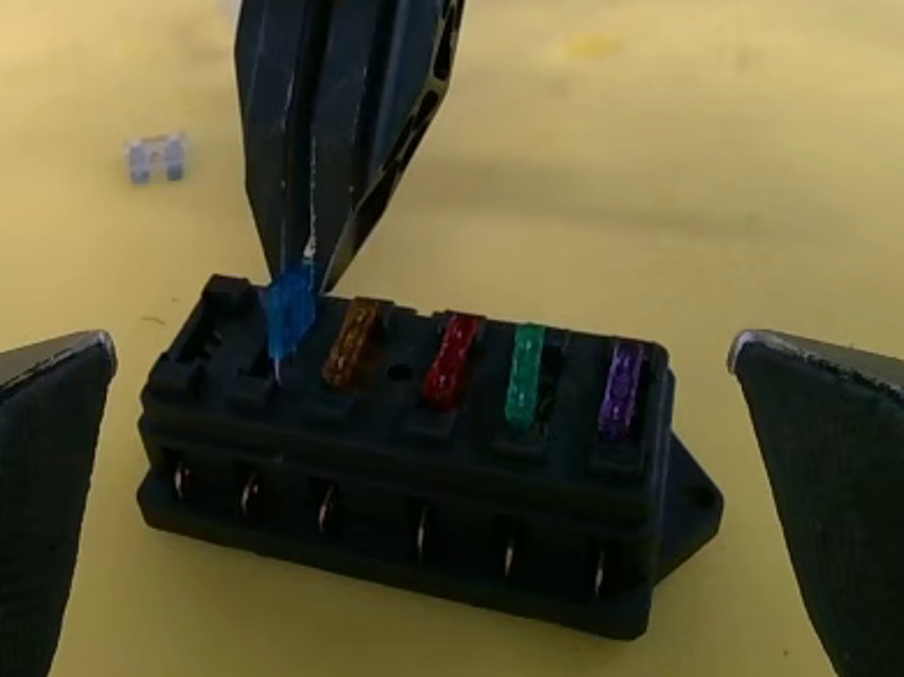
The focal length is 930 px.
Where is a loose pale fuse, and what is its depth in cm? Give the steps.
Location: (154, 158)
Edges: (127, 162), (187, 156)
Span in pixels = sqrt((187 - 127)^2 + (162 - 156)^2) = 60 px
True span: about 1.7 cm
Depth = focal length * true span / span in pixels = 930 * 1.7 / 60 = 26.4 cm
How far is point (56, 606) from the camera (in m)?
0.084
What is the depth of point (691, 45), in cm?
29.6
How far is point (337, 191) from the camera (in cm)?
16.4
